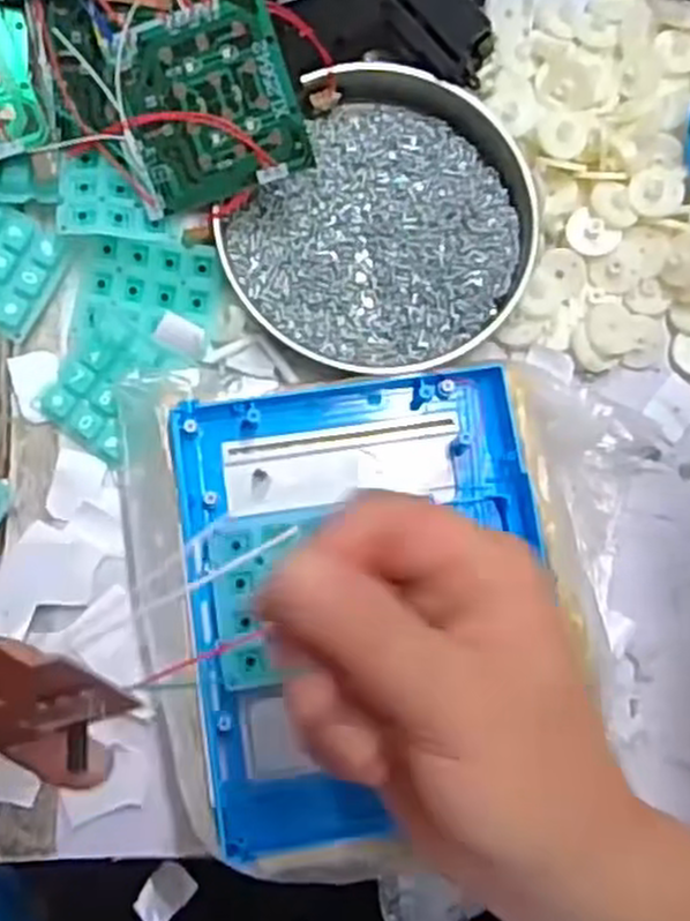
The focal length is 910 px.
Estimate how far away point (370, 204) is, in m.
0.386
